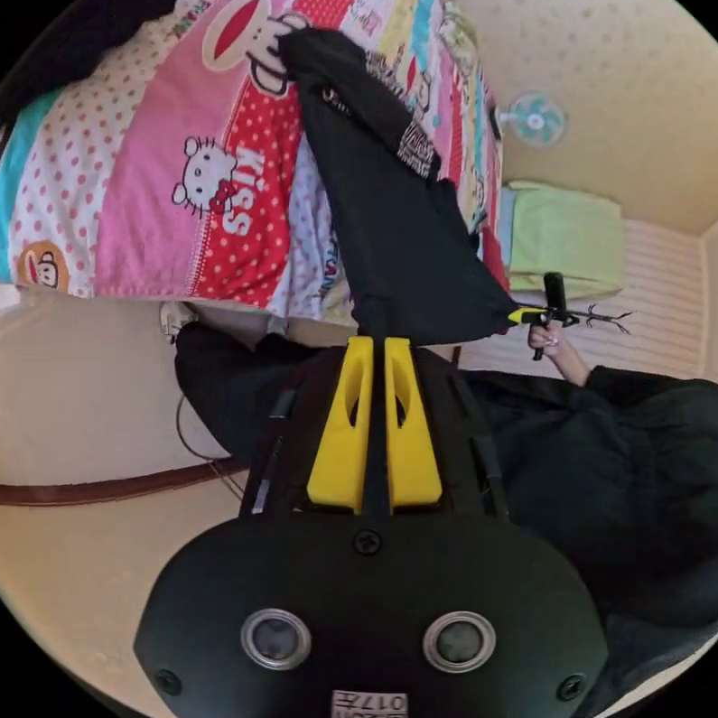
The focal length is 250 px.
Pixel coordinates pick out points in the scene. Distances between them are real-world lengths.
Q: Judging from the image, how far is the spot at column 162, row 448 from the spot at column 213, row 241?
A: ~87.0 cm
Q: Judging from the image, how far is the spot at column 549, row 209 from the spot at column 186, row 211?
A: ~260.0 cm
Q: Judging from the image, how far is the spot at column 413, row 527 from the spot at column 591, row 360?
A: ~300.0 cm
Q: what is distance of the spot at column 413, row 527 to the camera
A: ~5.1 cm
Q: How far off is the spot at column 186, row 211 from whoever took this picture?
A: ~20.9 cm
